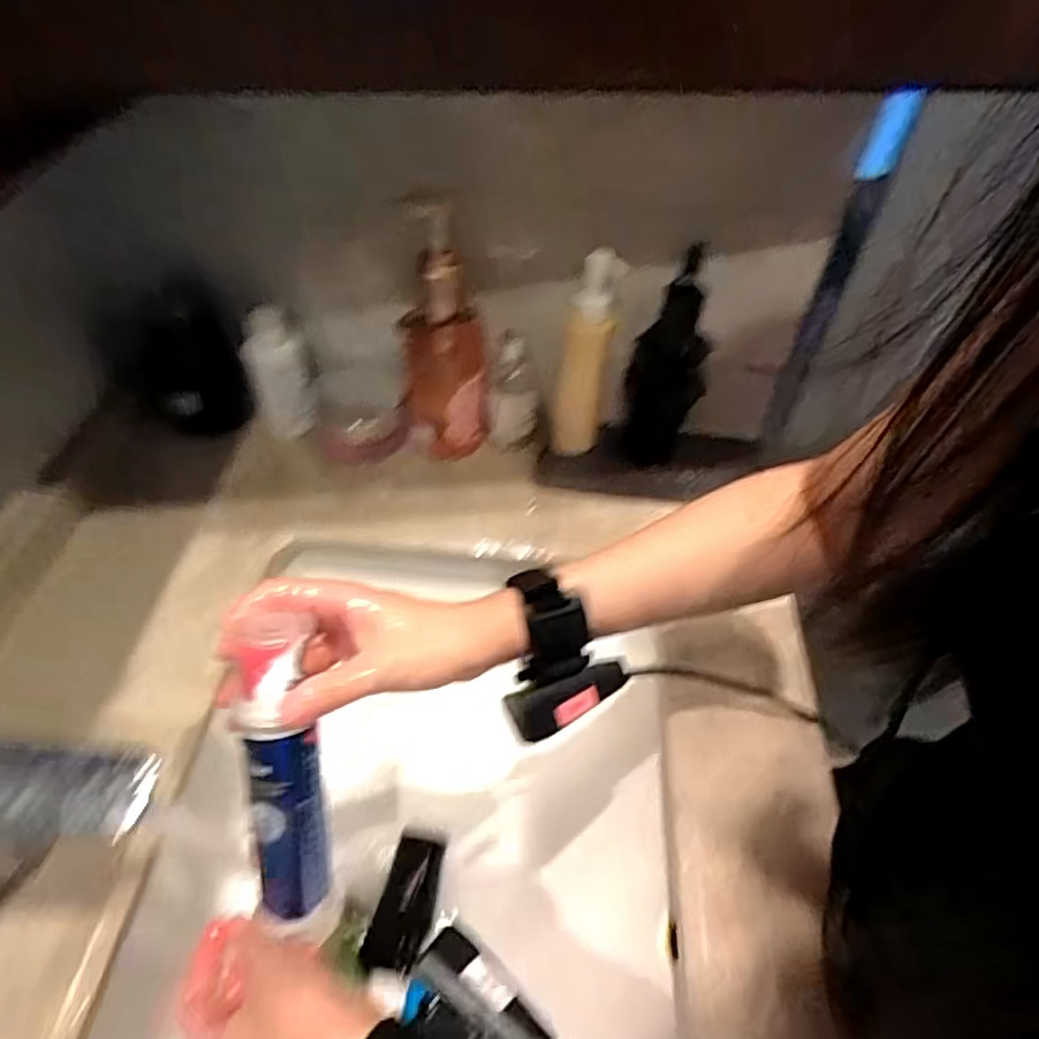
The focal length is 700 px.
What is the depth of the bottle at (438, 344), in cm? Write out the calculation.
Edge pixels: (433, 196), (451, 460)
Actual size: about 22.3 cm
Apparent size = sqrt((451 - 433)^2 + (460 - 196)^2) = 265 px
Distance = focal length * actual size / apparent size = 700 * 22.3 / 265 = 58.9 cm
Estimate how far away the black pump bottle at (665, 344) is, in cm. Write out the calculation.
Edge pixels: (692, 242), (662, 465)
Actual size: about 19.3 cm
Apparent size = sqrt((692 - 662)^2 + (465 - 242)^2) = 225 px
Distance = focal length * actual size / apparent size = 700 * 19.3 / 225 = 60.0 cm
